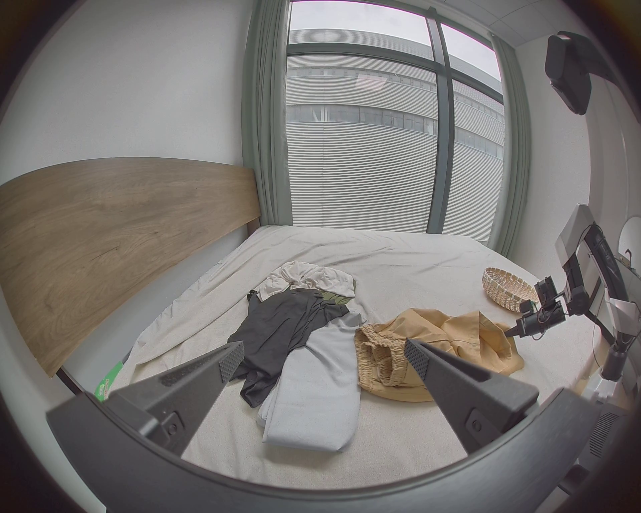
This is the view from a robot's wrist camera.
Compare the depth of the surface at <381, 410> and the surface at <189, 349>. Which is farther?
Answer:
the surface at <189, 349>
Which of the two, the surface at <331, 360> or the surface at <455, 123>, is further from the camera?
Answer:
the surface at <455, 123>
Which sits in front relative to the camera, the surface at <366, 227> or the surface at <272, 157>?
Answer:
the surface at <272, 157>
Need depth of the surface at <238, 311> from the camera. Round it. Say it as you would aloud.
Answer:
forty-eight centimetres
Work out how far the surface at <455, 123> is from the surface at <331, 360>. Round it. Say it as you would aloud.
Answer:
one hundred ninety-nine centimetres
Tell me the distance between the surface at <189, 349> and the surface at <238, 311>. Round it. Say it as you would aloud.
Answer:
eighteen centimetres
